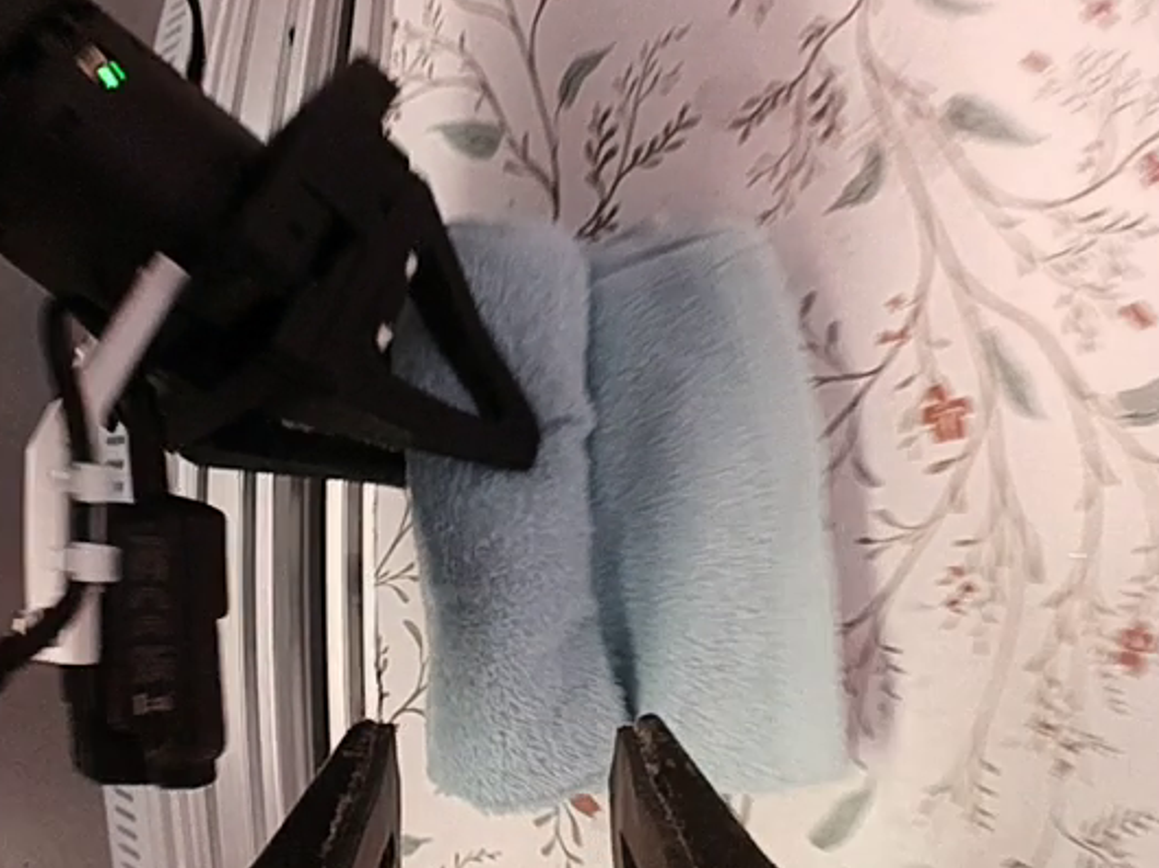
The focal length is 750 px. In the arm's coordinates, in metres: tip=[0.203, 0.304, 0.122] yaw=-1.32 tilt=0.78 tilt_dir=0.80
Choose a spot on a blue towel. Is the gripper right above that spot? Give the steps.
Blue towel: pixel (718, 597)
Spot straight below the gripper: (681, 635)
Gap right in the image ≈ 0.011 m
Gap up in the image ≈ 0.010 m
Image right, in the arm's axes = (cos(yaw), sin(yaw)) = (cos(-1.32), sin(-1.32)) = (0.248, -0.969)
Image up, in the arm's axes = (-sin(yaw), cos(yaw)) = (0.969, 0.248)
Move = gap right × image right + gap up × image up = 0.011 × (0.248, -0.969) + 0.010 × (0.969, 0.248) = (0.012, -0.008) m
Target = tip + move = (0.203, 0.304) + (0.012, -0.008) = (0.215, 0.296) m
Length of the move = √(0.012² + (-0.008)²) = 0.014 m
Lined up (within 0.02 m)? 0.014 < 0.02, so yes
